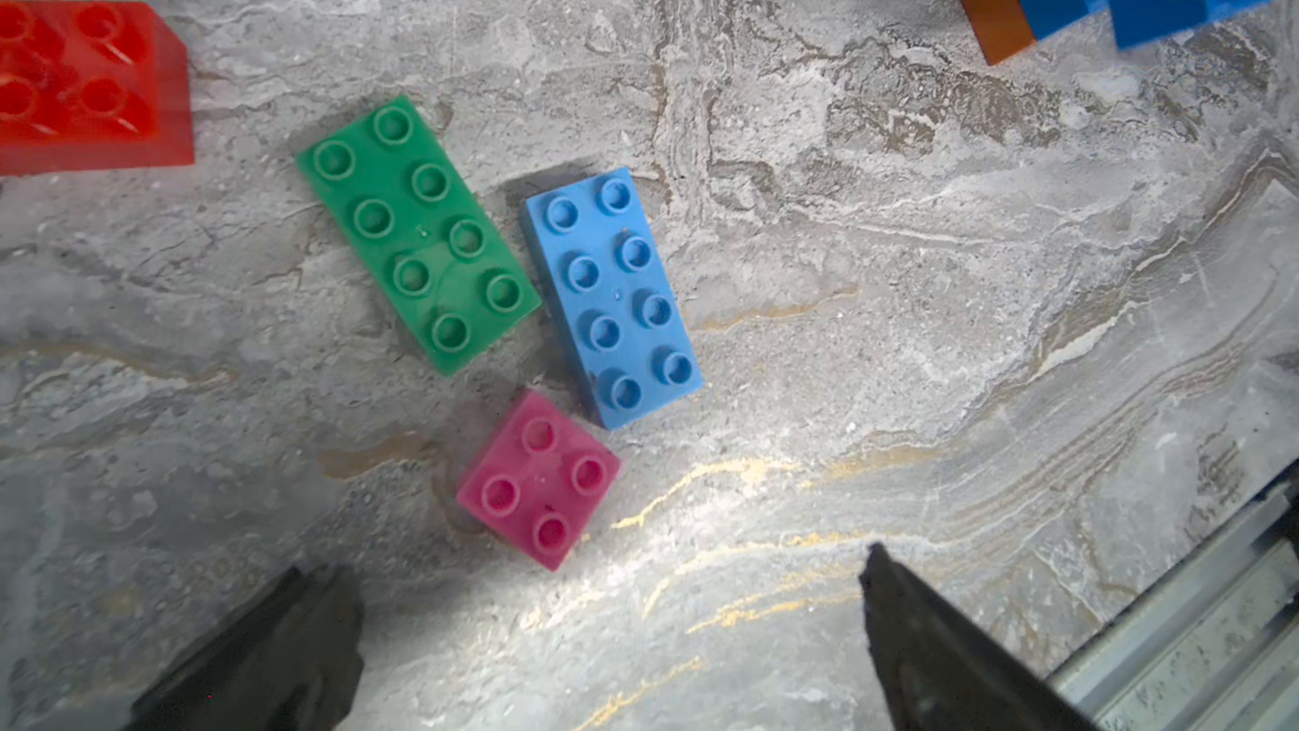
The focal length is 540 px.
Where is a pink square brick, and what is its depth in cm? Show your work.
Pixel: (538, 480)
Edges: (491, 443), (591, 518)
Size in pixels = √((591 - 491)² + (518 - 443)²) = 125 px
Real size ≈ 3.2 cm
Distance = focal length × real size / size in pixels = 540 × 3.2 / 125 = 13.8 cm
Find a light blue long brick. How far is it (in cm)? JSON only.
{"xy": [614, 296], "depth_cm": 15.1}
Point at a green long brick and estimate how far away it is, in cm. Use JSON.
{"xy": [421, 235], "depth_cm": 13.7}
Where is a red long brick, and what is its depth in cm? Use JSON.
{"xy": [9, 83], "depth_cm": 11.6}
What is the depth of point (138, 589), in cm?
13.0
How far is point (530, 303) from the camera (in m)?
0.144
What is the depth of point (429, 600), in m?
0.147
